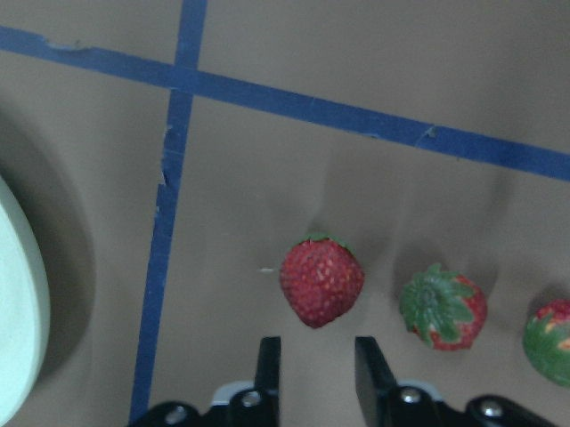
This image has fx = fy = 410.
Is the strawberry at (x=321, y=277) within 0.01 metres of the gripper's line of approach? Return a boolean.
false
